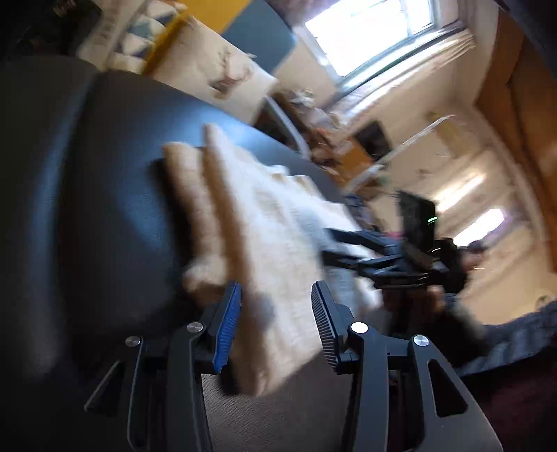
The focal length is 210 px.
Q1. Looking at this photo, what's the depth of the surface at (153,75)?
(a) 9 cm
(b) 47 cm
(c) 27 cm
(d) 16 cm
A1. (b) 47 cm

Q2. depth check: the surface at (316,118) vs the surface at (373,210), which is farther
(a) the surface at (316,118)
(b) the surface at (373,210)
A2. (b) the surface at (373,210)

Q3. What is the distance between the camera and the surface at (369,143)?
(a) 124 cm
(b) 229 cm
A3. (b) 229 cm

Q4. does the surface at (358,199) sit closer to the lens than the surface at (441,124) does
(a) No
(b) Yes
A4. (b) Yes

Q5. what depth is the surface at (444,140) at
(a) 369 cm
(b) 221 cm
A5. (b) 221 cm

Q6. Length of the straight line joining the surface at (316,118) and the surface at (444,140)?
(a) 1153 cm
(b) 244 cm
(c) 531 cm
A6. (b) 244 cm

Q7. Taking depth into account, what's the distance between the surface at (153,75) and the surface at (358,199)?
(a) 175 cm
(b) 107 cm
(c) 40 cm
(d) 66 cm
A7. (a) 175 cm

